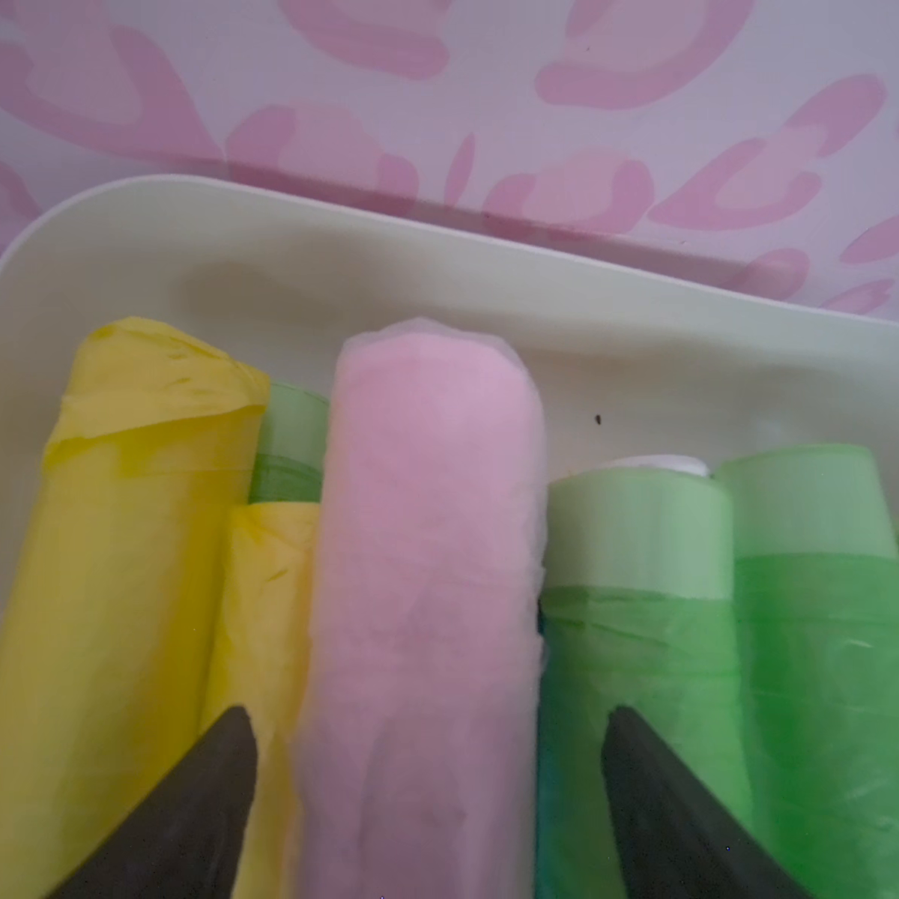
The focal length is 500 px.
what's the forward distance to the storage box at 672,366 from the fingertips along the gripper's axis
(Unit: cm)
15.8 centimetres
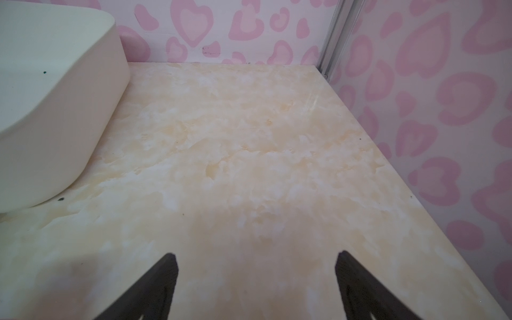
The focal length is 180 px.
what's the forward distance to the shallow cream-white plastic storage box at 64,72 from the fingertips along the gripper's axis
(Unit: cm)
10.6 centimetres
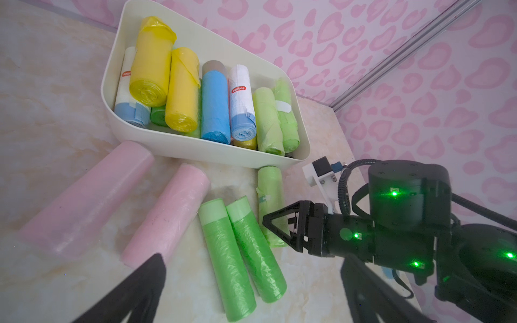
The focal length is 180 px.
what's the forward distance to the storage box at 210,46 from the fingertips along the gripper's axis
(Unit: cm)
38.8 centimetres
